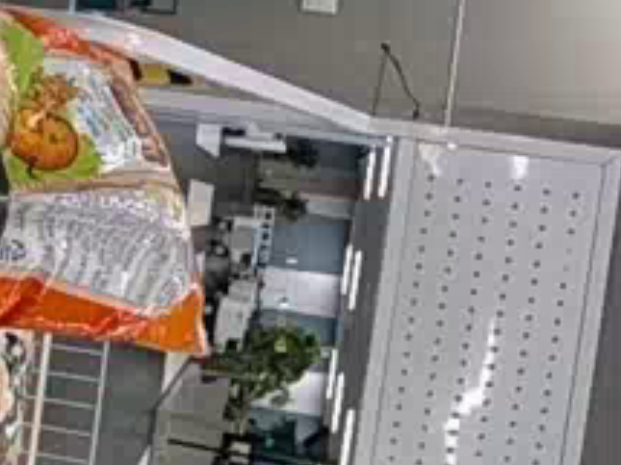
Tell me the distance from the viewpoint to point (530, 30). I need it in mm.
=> Point (530, 30) sits about 2198 millimetres away.
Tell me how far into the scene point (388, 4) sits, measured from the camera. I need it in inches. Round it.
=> Close to 87 inches.
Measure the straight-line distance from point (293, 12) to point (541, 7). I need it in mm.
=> About 832 millimetres apart.
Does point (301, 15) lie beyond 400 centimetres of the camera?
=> No
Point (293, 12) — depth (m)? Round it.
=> 2.19 metres from the camera.
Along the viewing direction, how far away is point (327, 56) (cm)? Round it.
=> Depth: 221 centimetres.
